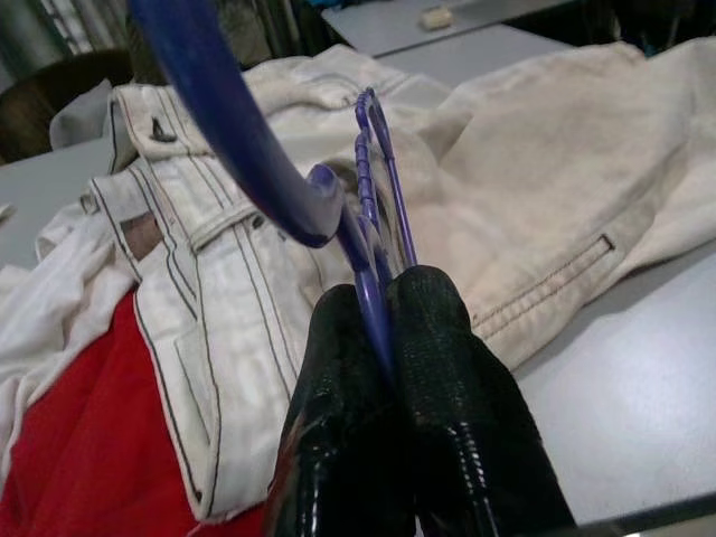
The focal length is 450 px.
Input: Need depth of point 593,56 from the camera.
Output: around 38.6 cm
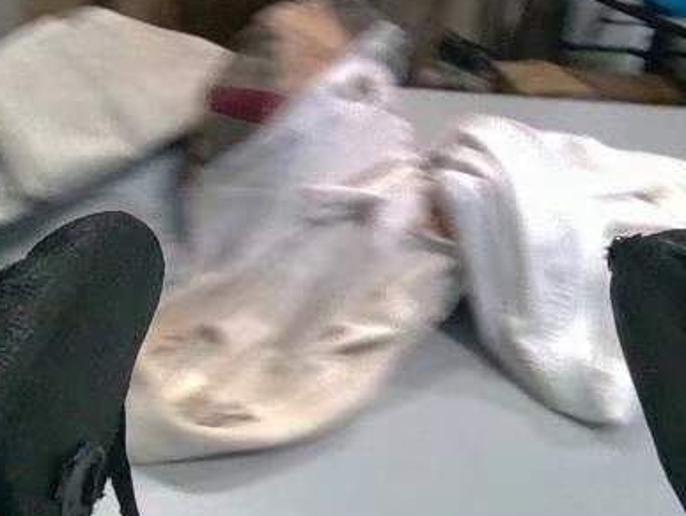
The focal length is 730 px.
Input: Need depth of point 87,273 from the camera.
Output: around 7.9 cm
